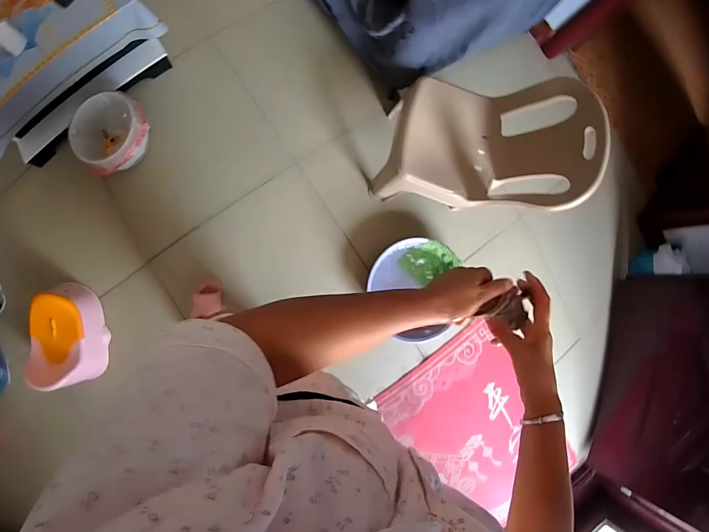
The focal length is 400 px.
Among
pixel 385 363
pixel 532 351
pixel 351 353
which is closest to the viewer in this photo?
pixel 351 353

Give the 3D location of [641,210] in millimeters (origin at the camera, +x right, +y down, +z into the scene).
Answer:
(1408, -231, 1557)

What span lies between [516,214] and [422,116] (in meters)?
0.62

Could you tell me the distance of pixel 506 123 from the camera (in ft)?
3.42

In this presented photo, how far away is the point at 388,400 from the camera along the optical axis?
1382 millimetres

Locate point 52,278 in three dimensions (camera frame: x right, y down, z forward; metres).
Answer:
(-1.219, 0.076, 1.283)

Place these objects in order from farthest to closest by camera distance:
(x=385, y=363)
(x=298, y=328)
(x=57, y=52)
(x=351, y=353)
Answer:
1. (x=385, y=363)
2. (x=57, y=52)
3. (x=351, y=353)
4. (x=298, y=328)

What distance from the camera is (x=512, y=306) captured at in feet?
1.59

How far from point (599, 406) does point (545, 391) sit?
1582mm

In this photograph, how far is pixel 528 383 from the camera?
17.28 inches

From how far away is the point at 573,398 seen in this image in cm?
156.8

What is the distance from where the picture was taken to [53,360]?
3.322 feet

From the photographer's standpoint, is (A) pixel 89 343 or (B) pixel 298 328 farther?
(A) pixel 89 343

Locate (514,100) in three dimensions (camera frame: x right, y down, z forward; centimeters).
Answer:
(46.7, -45.6, 100.0)

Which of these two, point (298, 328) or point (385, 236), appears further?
point (385, 236)

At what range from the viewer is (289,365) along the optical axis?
342mm

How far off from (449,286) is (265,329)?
225 mm

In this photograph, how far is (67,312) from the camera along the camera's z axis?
3.366 feet

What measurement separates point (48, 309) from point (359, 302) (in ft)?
3.86

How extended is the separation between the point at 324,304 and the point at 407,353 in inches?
42.36

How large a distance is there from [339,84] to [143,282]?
957mm

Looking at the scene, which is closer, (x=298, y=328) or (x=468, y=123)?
(x=298, y=328)

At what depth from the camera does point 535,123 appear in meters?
0.93
